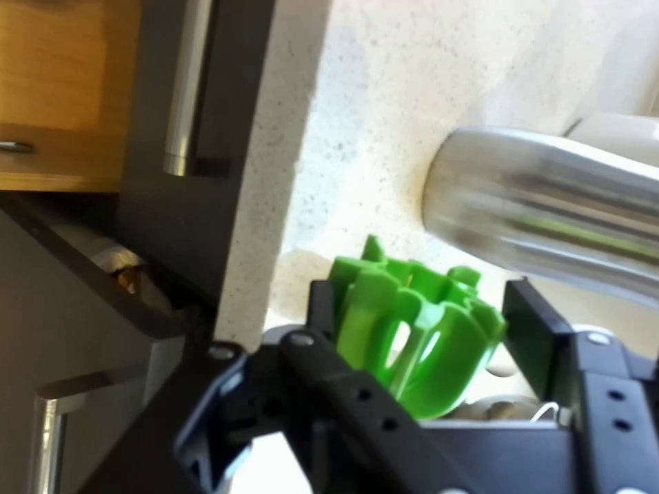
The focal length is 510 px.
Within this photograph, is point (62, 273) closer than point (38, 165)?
Yes

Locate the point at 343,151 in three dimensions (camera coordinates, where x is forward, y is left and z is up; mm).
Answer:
(233, -6, 44)

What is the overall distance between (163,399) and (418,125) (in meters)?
0.208

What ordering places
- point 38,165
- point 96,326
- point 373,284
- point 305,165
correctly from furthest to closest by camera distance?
point 38,165 > point 96,326 > point 305,165 > point 373,284

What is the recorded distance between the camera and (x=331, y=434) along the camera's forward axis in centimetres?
9.7

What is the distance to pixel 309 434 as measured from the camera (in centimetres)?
10.6

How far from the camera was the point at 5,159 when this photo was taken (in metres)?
0.381

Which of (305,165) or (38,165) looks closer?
(305,165)

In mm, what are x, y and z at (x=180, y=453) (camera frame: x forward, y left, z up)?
(86, 25, -35)

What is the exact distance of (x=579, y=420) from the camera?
91 millimetres

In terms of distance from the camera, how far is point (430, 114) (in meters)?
0.270

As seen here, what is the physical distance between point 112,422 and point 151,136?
0.610ft

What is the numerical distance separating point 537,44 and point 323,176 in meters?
0.198

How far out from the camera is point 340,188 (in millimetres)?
239

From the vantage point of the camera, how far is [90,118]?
0.459m

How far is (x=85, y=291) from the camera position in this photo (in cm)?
26.5

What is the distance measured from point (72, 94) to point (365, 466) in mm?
459

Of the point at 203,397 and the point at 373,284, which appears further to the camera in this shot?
the point at 373,284

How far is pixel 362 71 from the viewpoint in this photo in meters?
0.225

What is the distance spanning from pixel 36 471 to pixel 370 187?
228 mm

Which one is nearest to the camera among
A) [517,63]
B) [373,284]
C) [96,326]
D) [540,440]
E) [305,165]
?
[540,440]

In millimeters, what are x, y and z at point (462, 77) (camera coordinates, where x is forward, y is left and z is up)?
(281, -74, 94)

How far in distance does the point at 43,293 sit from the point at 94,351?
7.1cm
